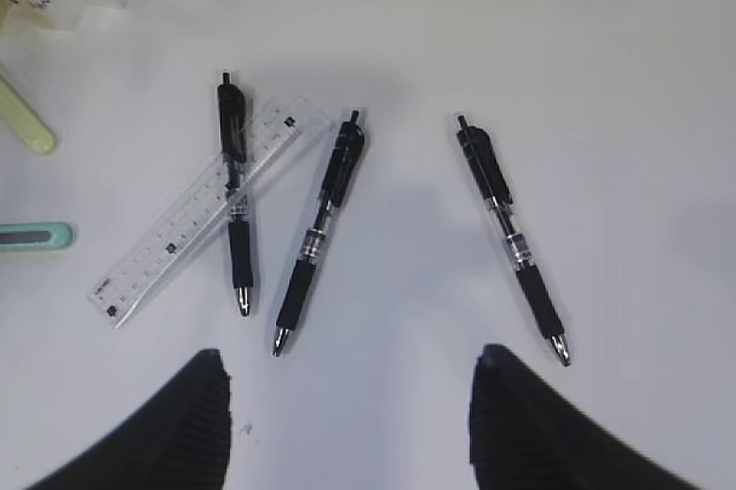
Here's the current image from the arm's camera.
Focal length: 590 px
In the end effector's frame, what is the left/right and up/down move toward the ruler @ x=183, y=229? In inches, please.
3.5 in left, 2.5 in down.
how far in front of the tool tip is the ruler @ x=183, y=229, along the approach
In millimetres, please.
About 219 mm.
